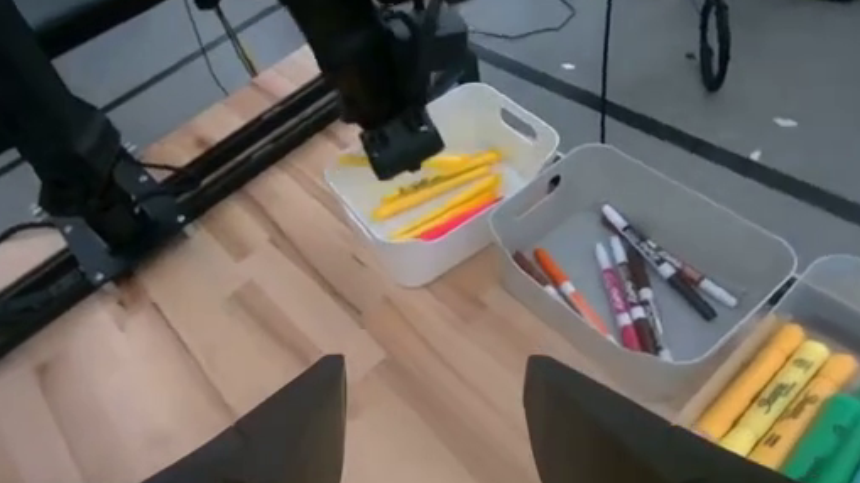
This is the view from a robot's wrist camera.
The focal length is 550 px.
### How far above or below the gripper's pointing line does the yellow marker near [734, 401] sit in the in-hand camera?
Down by 16.1 centimetres

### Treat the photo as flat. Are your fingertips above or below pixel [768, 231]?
Below

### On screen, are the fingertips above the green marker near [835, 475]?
Yes

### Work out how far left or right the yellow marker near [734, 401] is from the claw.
Right by 23.8 centimetres

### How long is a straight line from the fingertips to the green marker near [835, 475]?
Approx. 38.3 centimetres

